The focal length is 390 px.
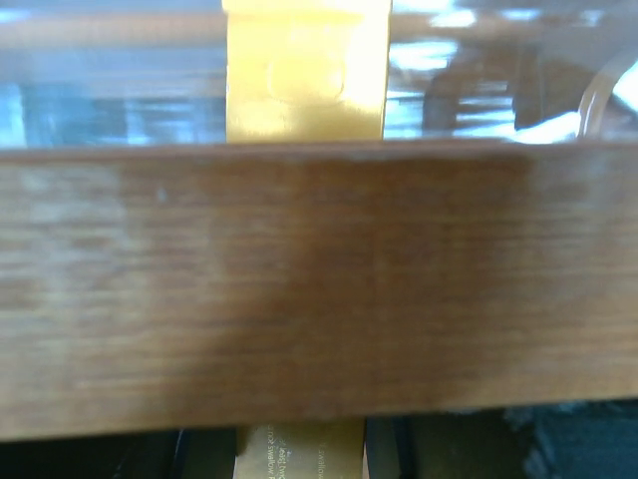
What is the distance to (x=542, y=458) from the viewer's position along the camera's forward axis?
30 mm

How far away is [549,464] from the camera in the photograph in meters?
0.029

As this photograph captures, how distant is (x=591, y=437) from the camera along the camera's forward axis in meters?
0.031

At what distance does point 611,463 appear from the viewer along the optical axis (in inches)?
1.16

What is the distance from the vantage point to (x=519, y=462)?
0.030m
